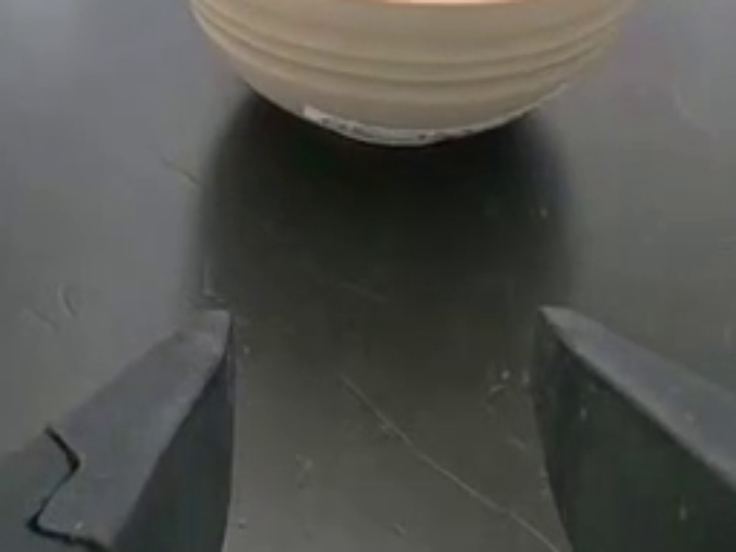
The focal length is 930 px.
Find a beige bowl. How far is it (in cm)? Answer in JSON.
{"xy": [401, 70], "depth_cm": 24.3}
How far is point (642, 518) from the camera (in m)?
0.079
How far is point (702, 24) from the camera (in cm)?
36.3
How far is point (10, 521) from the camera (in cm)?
6.0
